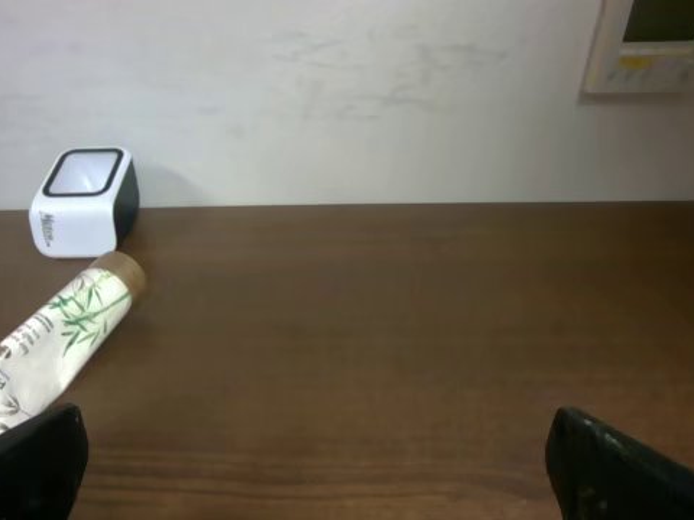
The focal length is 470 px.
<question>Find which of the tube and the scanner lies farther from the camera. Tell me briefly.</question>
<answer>The scanner is the farther one.</answer>
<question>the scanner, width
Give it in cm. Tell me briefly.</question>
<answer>I'd estimate 11.5cm.</answer>
